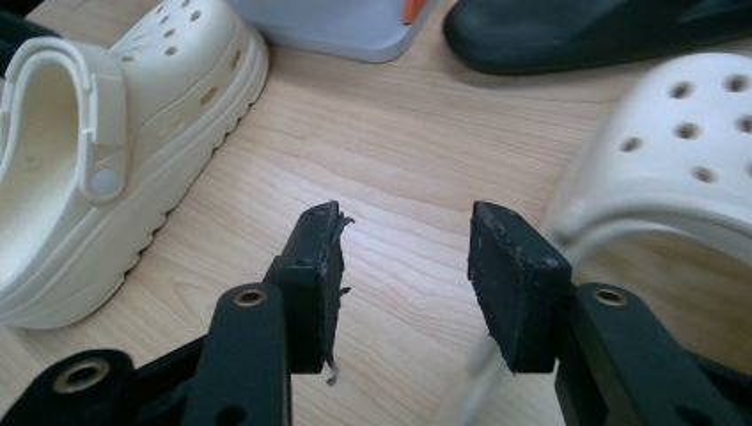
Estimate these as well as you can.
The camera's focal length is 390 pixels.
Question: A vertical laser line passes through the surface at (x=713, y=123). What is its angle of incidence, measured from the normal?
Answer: 5°

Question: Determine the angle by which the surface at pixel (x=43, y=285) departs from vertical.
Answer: 19°

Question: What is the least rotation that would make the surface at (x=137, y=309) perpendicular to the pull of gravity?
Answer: 0°

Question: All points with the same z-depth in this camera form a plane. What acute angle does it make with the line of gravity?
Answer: 59°

